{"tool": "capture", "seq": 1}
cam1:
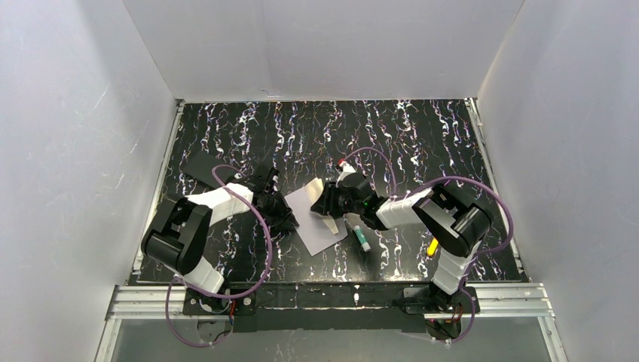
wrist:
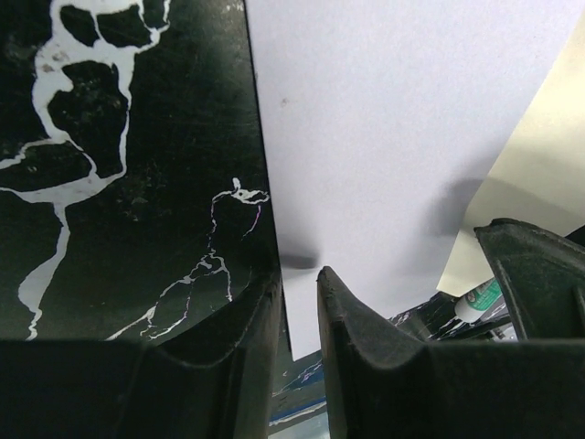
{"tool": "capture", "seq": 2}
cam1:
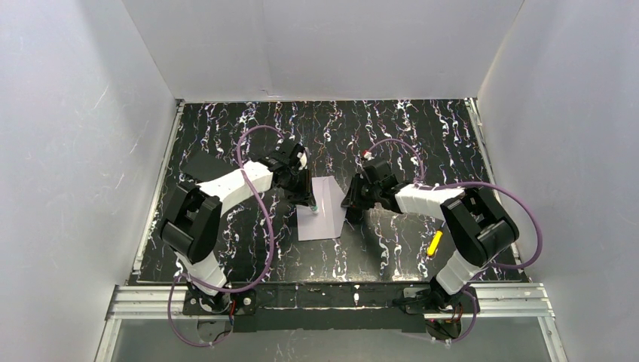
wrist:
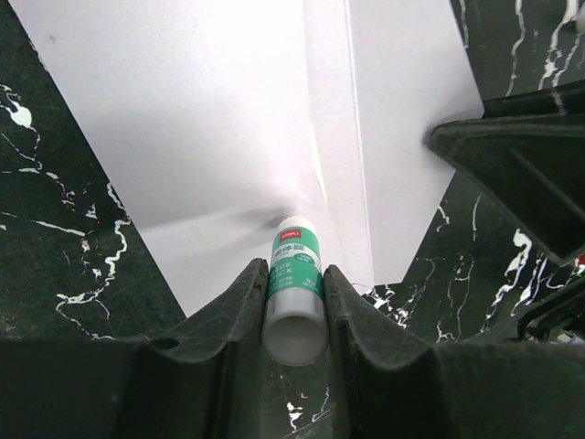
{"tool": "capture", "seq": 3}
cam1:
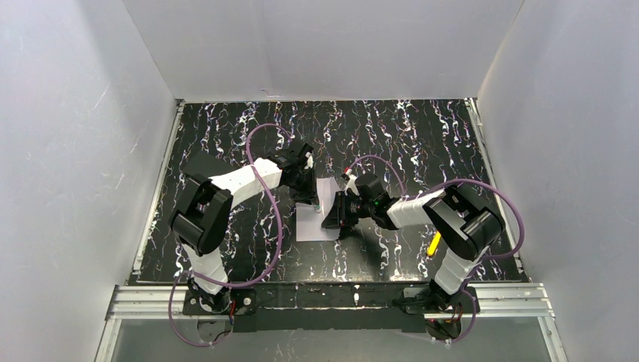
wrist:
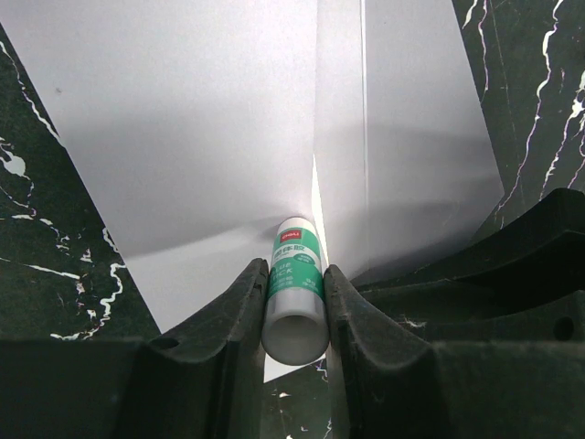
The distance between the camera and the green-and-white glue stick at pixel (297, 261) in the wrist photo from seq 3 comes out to 0.14 metres.
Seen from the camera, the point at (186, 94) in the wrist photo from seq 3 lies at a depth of 0.13 metres.
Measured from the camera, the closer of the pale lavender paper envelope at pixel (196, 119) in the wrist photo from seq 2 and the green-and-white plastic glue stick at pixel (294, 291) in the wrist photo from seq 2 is the green-and-white plastic glue stick.
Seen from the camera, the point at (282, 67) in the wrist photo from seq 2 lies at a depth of 0.16 metres.
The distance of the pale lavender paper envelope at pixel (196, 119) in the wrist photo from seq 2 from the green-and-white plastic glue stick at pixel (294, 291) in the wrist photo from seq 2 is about 0.08 metres.
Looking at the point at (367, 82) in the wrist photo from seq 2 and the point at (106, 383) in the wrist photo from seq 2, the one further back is the point at (367, 82) in the wrist photo from seq 2.
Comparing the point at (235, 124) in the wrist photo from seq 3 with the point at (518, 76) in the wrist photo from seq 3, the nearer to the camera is the point at (235, 124) in the wrist photo from seq 3.
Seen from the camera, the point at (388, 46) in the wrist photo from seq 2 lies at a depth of 0.17 metres.
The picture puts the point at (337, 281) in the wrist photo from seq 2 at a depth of 0.12 metres.
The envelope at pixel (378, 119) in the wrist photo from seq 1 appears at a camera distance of 0.11 metres.
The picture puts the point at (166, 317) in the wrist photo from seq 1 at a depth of 0.14 metres.
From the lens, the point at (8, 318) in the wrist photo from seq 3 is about 0.16 metres away.
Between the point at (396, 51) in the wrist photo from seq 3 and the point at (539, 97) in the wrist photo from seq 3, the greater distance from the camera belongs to the point at (539, 97) in the wrist photo from seq 3.
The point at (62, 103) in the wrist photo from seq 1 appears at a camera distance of 0.07 metres.
